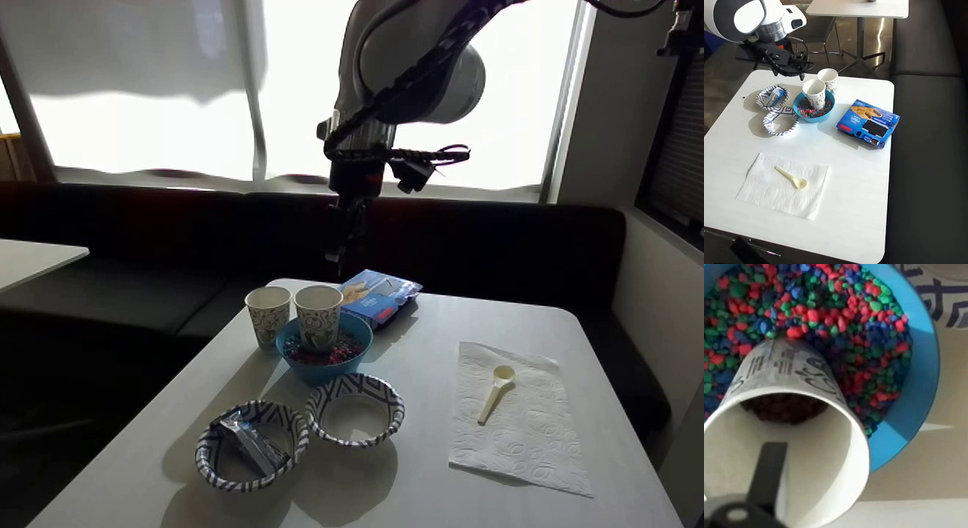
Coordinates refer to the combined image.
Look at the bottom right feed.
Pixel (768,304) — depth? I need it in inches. Around 13.1 in
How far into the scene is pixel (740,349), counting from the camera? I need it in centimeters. Around 34.5 cm
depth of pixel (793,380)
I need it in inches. Around 10.4 in
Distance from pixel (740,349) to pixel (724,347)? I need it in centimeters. Around 1.1 cm
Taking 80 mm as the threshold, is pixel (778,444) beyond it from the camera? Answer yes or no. Yes
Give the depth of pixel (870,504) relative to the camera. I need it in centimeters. Around 46.5 cm
